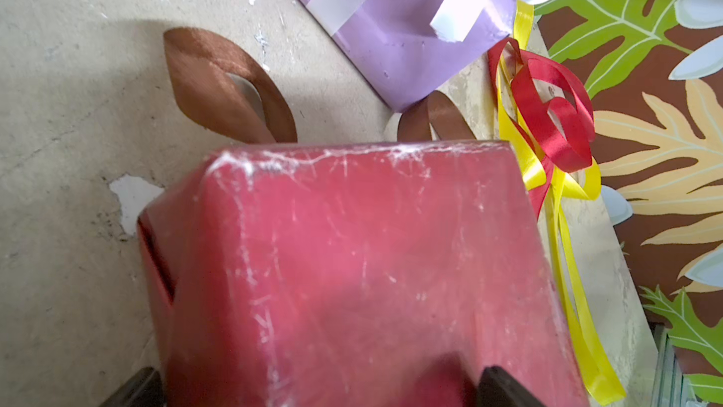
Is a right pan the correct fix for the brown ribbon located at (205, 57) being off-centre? no
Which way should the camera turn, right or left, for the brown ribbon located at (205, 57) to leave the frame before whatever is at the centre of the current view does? right
